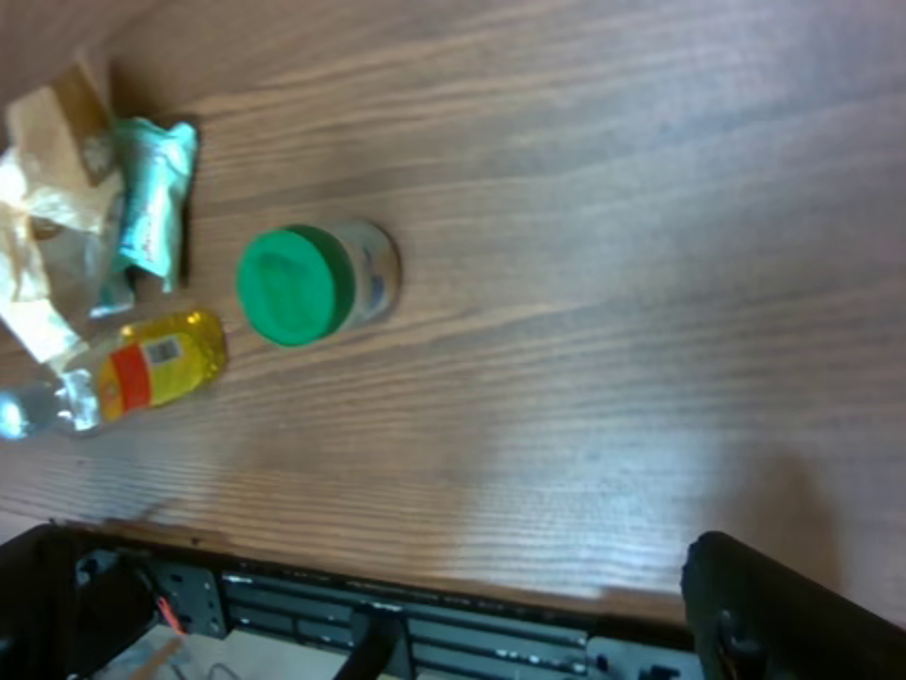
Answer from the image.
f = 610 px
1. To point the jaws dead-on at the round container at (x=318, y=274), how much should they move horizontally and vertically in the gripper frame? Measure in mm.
It's 42 mm left and 33 mm down in the gripper's frame.
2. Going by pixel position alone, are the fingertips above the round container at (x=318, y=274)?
No.
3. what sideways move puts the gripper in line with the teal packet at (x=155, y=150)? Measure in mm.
About 170 mm left, I think.
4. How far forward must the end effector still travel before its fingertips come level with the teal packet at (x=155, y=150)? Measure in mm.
Approx. 370 mm.
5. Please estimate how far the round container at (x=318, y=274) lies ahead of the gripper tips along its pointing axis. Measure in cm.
Around 23.5 cm forward.
